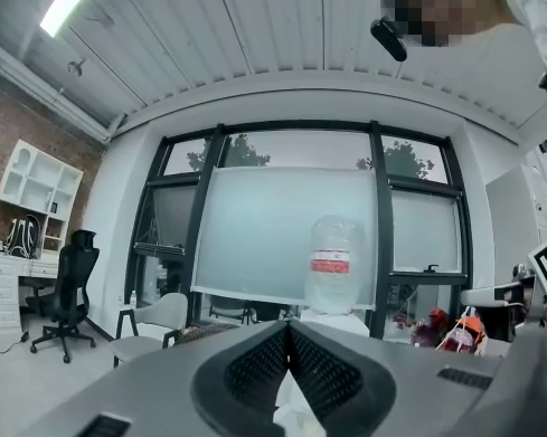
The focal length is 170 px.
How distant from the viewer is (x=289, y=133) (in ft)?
5.710

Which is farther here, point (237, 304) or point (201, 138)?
point (201, 138)

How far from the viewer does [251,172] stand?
1.655 m

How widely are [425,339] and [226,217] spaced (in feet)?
7.351

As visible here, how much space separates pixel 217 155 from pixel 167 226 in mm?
956

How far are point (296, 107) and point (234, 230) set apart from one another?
1.354 m

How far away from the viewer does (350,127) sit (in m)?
1.559

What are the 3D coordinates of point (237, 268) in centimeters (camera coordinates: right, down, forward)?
(-31.5, 43.3, 140.9)

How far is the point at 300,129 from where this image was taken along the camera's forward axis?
5.596 feet

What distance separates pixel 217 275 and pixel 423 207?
1.969 meters

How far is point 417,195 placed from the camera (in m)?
1.240

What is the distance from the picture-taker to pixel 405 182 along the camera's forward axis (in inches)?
48.10

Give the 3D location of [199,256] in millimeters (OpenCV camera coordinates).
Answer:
(-708, 351, 1518)

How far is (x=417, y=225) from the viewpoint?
1175 mm

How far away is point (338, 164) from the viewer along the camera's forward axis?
152.3 centimetres

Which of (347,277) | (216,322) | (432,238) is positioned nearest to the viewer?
(347,277)

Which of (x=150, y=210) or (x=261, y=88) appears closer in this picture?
(x=261, y=88)

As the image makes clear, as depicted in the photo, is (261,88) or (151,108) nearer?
(261,88)

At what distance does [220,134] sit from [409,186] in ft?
6.518

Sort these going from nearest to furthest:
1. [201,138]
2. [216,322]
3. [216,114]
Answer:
[216,322] < [216,114] < [201,138]

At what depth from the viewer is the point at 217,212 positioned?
1.603 m

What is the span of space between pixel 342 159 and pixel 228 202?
3.855ft

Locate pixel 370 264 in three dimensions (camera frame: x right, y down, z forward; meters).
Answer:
(0.782, 0.358, 1.194)
